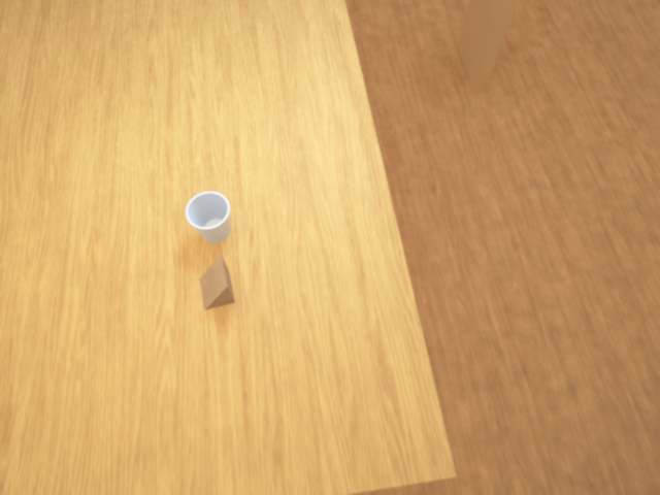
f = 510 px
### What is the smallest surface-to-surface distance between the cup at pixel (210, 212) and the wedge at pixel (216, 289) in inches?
2.2

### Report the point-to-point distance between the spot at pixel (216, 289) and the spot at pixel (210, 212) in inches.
7.2

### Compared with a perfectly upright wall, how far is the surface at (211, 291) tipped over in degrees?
36

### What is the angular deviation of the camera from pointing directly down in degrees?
27

